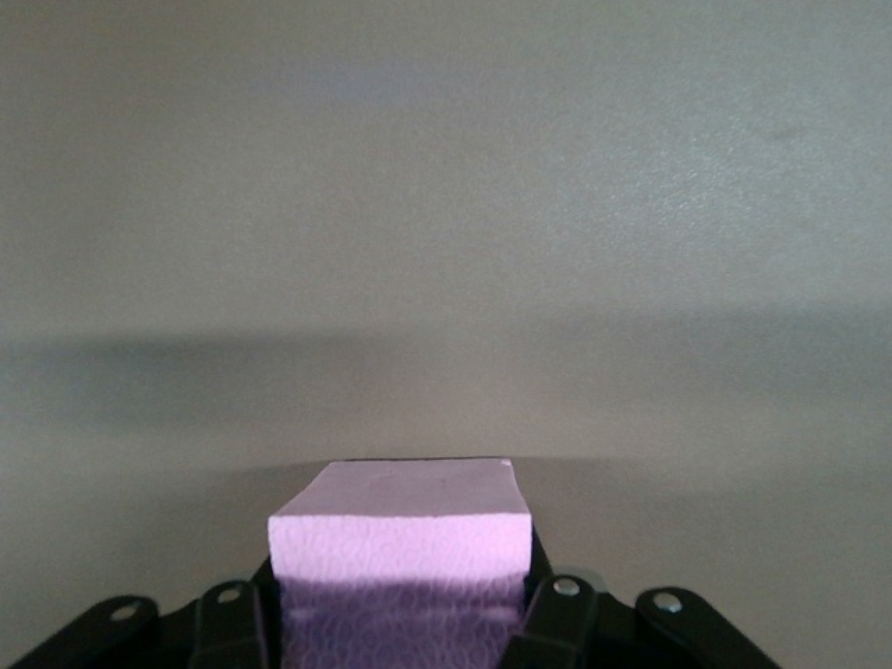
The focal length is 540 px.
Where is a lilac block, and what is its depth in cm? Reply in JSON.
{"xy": [400, 556], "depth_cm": 11.1}
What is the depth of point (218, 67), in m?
0.169
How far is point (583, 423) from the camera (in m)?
0.181
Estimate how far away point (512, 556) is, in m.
0.112
